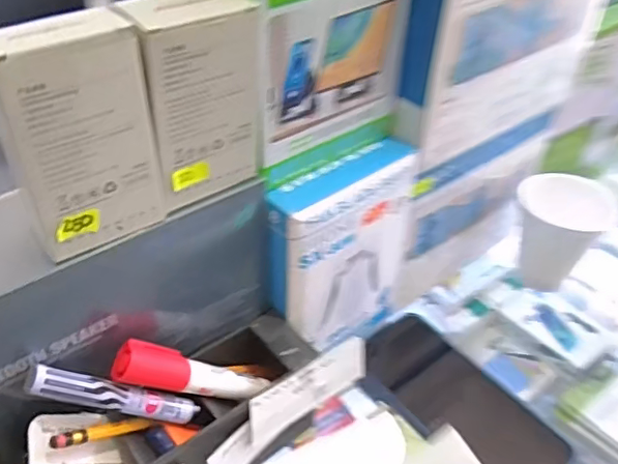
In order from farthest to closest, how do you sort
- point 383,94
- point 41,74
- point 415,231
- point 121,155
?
point 415,231, point 383,94, point 121,155, point 41,74

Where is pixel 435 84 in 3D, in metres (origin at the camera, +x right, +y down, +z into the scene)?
(0.078, -0.092, 0.363)

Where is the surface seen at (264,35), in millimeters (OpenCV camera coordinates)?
(-22, -97, 284)

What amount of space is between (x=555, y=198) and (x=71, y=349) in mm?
416

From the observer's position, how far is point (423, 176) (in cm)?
41.1

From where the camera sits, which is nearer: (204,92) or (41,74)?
(41,74)

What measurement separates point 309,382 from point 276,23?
22.2 cm

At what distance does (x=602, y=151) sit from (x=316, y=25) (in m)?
0.43

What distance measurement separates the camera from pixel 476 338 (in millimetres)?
764

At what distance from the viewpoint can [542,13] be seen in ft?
1.29

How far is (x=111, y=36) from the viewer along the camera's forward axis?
231 mm

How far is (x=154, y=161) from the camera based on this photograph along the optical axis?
0.28 meters

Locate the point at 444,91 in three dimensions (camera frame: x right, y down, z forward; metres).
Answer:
(0.085, -0.089, 0.370)

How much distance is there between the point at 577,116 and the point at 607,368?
351mm

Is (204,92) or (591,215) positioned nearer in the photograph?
(204,92)

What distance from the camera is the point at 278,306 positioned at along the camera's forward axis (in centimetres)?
39.1

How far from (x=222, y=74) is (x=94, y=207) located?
0.09 metres

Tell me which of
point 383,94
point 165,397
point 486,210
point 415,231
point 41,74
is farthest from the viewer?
point 486,210

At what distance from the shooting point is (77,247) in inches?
10.74

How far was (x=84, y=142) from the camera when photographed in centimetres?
24.7

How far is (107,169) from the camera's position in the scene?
261 millimetres

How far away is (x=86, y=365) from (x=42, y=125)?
5.74 inches

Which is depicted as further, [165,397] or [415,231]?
[415,231]
